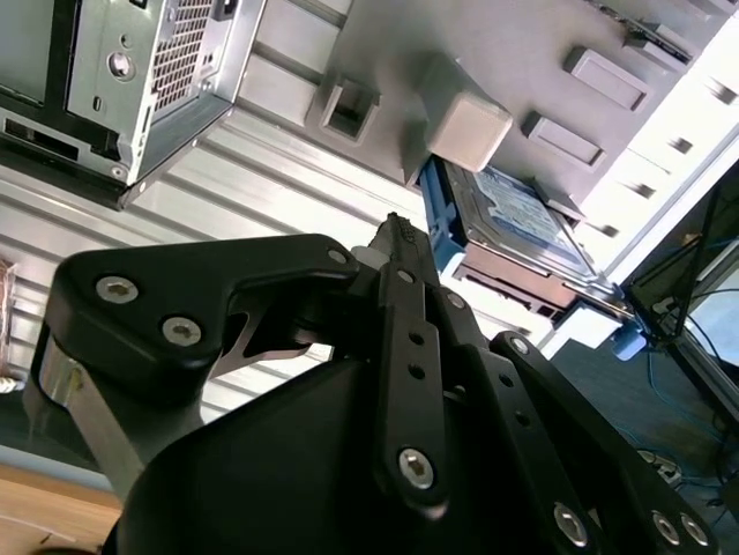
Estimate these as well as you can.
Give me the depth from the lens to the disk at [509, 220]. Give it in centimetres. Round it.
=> 25 centimetres
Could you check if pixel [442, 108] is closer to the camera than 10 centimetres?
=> Nope
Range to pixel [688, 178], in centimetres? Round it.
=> 35 centimetres
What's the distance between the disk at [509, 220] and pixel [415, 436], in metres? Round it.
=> 0.20 metres
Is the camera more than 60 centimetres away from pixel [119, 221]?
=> Nope
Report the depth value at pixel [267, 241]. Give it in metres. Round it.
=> 0.11 metres
